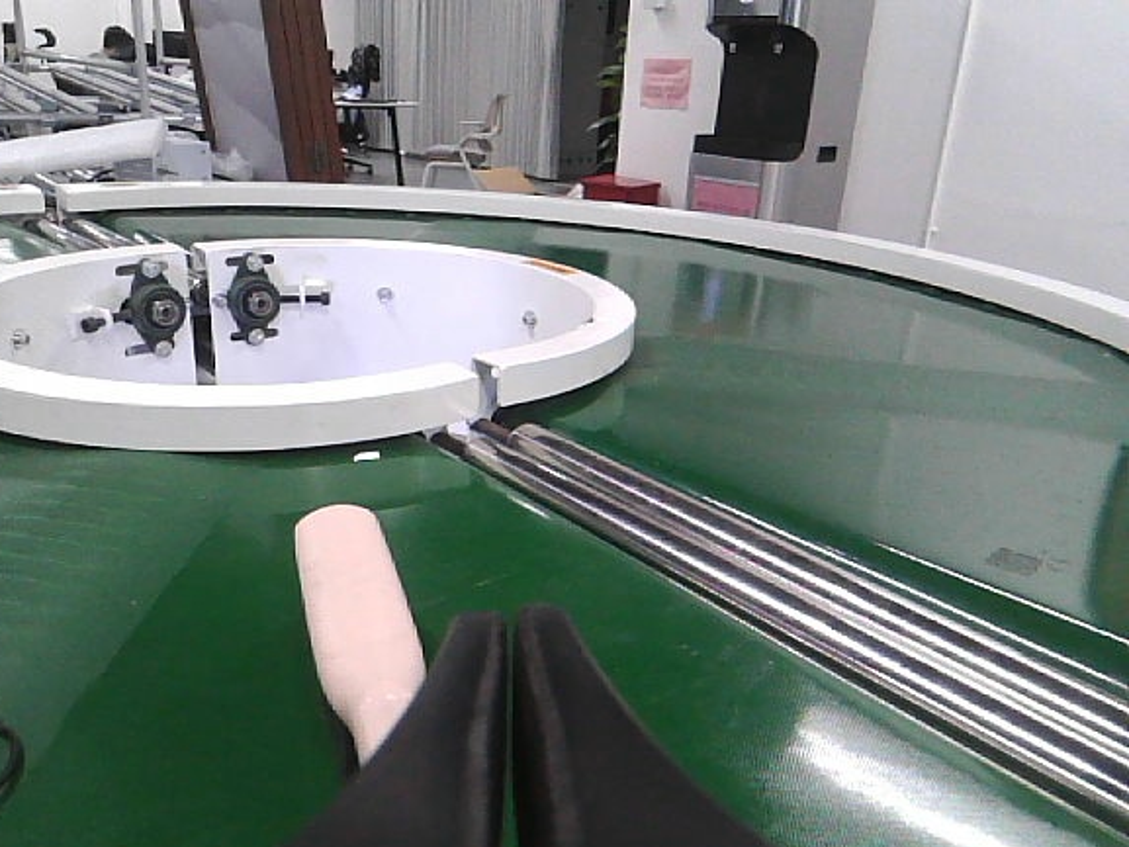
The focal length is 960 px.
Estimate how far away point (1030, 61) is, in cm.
298.7
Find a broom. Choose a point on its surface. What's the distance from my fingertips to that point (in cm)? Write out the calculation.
Where the fingertips would meet: pixel (507, 680), depth ~ 12.0 cm
Broom: pixel (355, 617), depth ~ 35.7 cm
Ahead = object depth - fingertip depth = 35.7 - 12.0 = 23.7 cm
Right of the fingertips ~ -5.6 cm
Down from the fingertips ~ 3.6 cm
Distance = sqrt(ahead**2 + right**2 + down**2) = sqrt(23.7**2 + (-5.6)**2 + 3.6**2) = 24.6 cm
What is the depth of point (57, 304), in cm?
95.7
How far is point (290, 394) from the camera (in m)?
0.64
